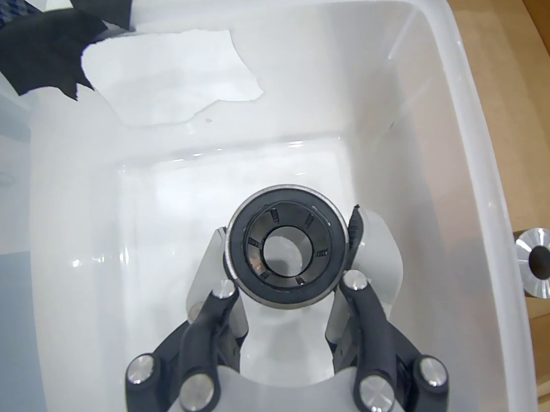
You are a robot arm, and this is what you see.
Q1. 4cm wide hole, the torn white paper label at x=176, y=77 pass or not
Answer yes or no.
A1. no

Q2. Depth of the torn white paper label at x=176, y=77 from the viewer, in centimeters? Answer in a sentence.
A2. The z-distance from the camera to the torn white paper label at x=176, y=77 is 10.7cm.

